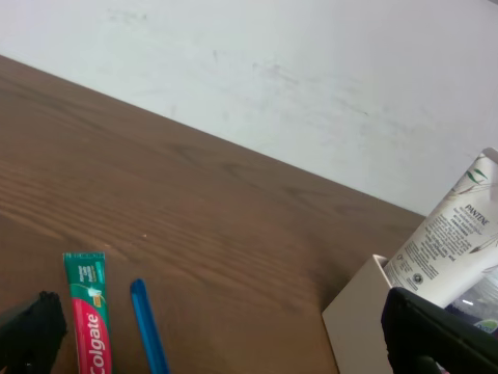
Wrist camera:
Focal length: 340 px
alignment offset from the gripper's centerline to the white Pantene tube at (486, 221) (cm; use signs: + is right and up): [19.7, -5.6]
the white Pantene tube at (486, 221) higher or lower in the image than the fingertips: higher
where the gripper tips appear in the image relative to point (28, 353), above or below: above
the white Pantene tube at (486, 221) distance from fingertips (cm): 24.6
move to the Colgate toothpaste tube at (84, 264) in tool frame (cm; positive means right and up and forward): [-11.0, -11.0, 15.5]
